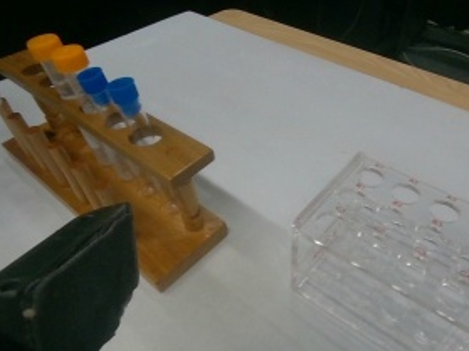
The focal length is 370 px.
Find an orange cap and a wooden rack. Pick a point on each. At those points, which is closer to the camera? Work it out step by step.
Orange cap: pixel (71, 59), depth ≈ 23.5 cm
Wooden rack: pixel (182, 230), depth ≈ 27.3 cm
Comparison: 23.5 < 27.3
Closer to the camera: orange cap
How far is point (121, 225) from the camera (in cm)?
7.4
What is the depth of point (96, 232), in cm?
6.7
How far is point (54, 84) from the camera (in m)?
0.270
